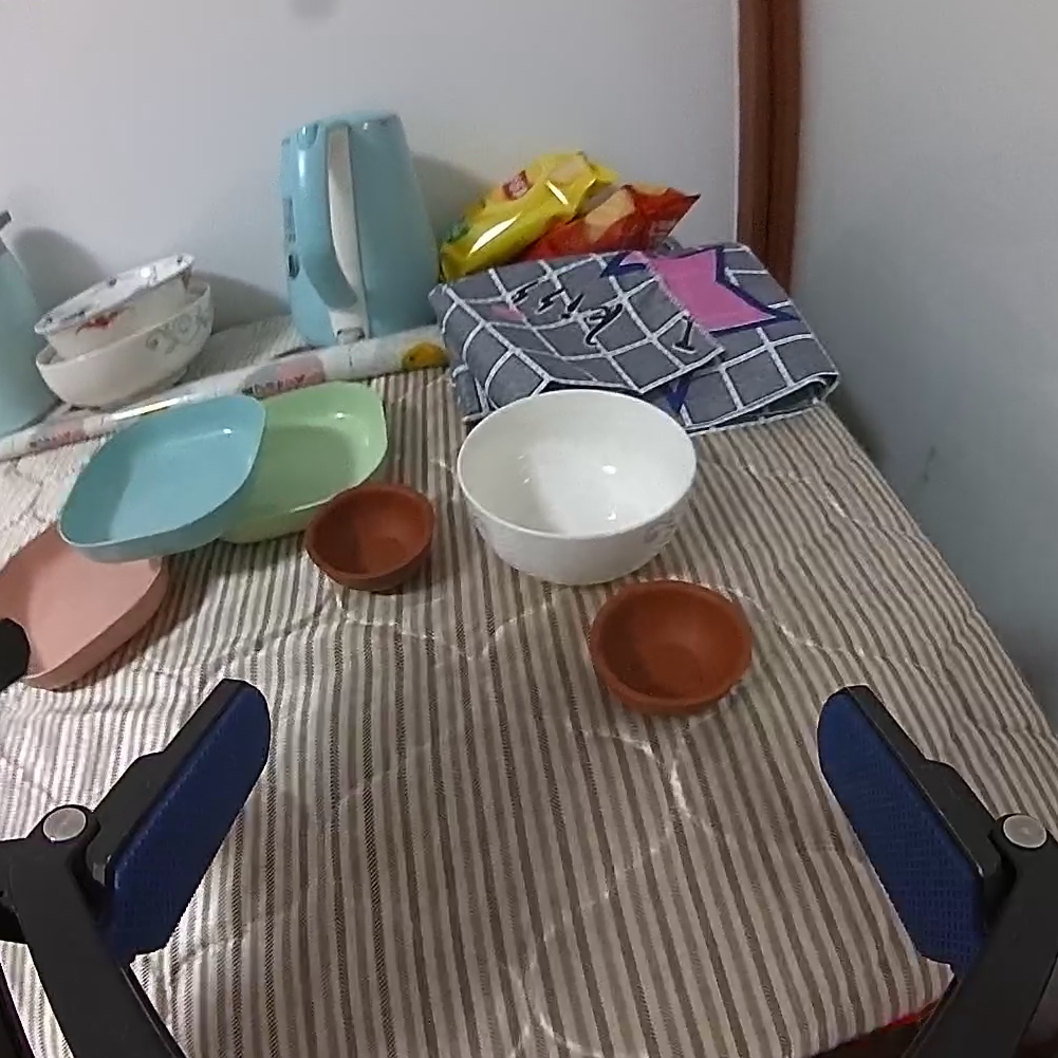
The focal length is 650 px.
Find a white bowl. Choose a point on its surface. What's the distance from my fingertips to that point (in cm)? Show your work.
Where the fingertips would meet: at (552, 682), depth ~ 12.9 cm
White bowl: at (575, 484), depth ~ 37.1 cm
Ahead = object depth - fingertip depth = 37.1 - 12.9 = 24.2 cm
Right of the fingertips ~ 1.5 cm
Down from the fingertips ~ -4.7 cm
Total distance = sqrt(ahead**2 + right**2 + down**2) = sqrt(24.2**2 + 1.5**2 + (-4.7)**2) = 24.7 cm
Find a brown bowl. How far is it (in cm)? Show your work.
Location: (669, 647)
Edges: (589, 647), (750, 647)
Size in pixels = 750 - 589 = 161 px
Actual size ~ 7.3 cm
Depth = focal length * actual size / size in pixels = 650 * 7.3 / 161 = 29.5 cm
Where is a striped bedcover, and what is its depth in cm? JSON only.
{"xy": [487, 894], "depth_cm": 22.5}
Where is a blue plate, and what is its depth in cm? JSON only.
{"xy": [170, 480], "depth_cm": 38.3}
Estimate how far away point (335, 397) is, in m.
0.460
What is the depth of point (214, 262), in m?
0.607
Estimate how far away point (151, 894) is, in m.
0.063
